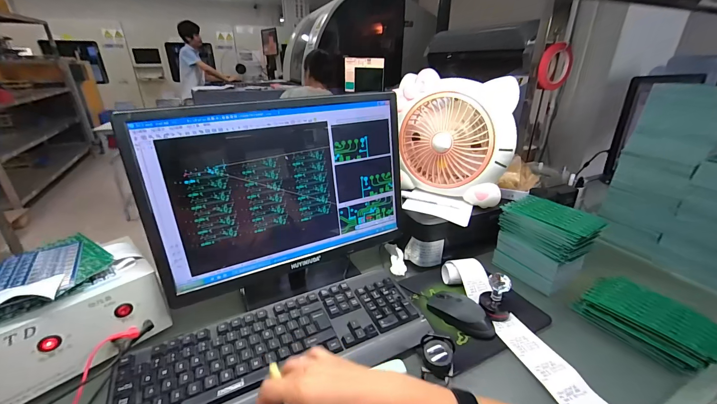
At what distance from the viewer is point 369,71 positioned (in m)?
2.454

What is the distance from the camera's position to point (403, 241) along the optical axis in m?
0.650

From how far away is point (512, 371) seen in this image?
1.469 feet

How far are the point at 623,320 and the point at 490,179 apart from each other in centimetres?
30.5

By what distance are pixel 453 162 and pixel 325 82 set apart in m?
1.491

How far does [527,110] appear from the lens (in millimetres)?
849

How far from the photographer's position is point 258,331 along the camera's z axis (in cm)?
46.0

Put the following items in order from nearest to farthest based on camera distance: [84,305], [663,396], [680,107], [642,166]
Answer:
[84,305] < [663,396] < [680,107] < [642,166]

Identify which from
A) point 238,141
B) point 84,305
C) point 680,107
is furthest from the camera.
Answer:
point 238,141

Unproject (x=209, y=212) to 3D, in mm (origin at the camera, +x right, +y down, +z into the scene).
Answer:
(-228, 16, 469)

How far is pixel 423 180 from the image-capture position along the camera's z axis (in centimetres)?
68.0

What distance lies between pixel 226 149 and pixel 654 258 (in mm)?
1152

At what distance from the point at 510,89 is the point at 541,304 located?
1.343ft

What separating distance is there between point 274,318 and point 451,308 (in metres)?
0.291

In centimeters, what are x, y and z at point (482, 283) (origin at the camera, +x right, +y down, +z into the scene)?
(23.2, 15.3, 57.5)

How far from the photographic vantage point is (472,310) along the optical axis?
50.9cm

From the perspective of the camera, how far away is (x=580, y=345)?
54.8 centimetres

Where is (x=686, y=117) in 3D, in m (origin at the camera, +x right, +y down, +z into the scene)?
(0.614, -0.158, 0.575)

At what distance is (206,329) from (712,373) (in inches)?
27.94

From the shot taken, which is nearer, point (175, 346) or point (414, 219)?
point (175, 346)

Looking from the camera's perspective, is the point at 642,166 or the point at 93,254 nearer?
the point at 93,254

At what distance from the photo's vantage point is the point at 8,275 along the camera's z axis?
0.412 meters

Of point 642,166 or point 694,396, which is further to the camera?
point 642,166
